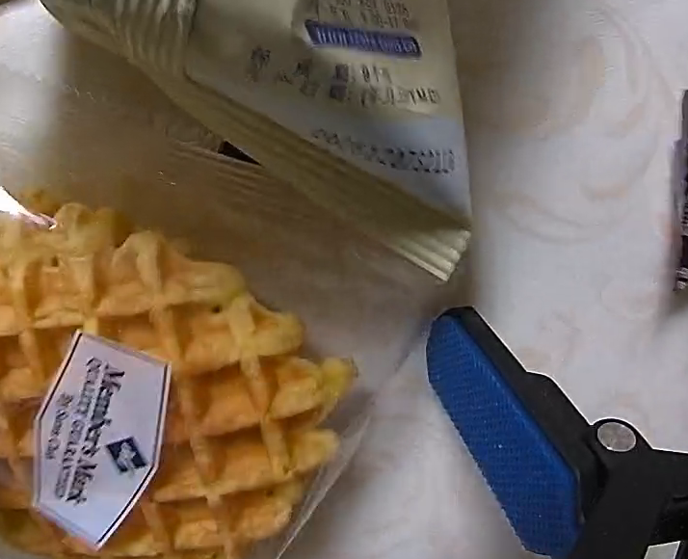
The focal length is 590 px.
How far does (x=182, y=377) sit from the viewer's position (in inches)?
3.76

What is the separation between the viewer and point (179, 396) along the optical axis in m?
0.096

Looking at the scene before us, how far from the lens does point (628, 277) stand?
4.88 inches

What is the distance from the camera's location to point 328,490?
0.425 feet

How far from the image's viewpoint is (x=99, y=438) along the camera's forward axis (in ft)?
0.312

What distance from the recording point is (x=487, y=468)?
9.6 cm

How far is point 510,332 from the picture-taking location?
0.406 ft

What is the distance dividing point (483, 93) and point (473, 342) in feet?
0.155

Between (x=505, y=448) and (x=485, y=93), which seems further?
(x=485, y=93)

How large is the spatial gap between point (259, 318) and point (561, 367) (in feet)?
0.231

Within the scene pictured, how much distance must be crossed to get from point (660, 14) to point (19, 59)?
0.461 feet

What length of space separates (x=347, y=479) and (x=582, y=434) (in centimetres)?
6.2

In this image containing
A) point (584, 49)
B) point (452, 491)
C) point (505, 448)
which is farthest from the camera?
point (452, 491)

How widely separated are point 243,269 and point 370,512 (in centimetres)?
6.6

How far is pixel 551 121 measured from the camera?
0.114 m

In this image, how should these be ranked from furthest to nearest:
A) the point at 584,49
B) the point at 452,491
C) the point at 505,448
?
the point at 452,491 > the point at 584,49 > the point at 505,448

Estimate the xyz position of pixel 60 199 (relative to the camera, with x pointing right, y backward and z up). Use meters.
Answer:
(-0.055, -0.106, 0.014)

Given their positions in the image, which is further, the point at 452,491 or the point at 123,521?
the point at 452,491

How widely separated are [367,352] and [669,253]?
7.3 cm

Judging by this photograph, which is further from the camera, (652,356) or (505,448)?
(652,356)

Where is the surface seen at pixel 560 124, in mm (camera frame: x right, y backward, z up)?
(46, -114, 29)

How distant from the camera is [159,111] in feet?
0.347

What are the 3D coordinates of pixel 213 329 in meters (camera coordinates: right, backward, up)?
(-0.021, -0.098, -0.008)
